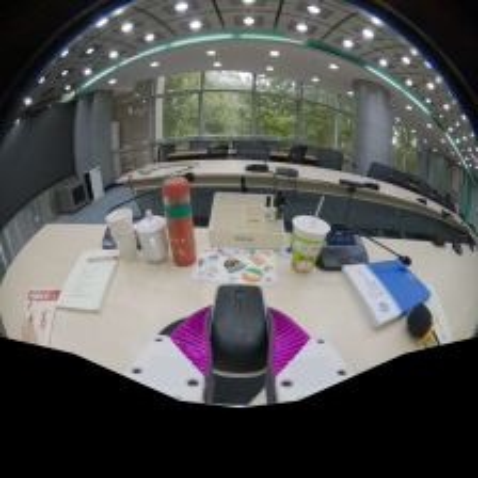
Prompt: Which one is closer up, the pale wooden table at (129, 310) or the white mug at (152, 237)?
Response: pale wooden table

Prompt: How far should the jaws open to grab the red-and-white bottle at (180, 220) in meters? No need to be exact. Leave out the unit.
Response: 0.06

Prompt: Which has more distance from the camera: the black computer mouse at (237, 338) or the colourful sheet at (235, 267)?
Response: colourful sheet

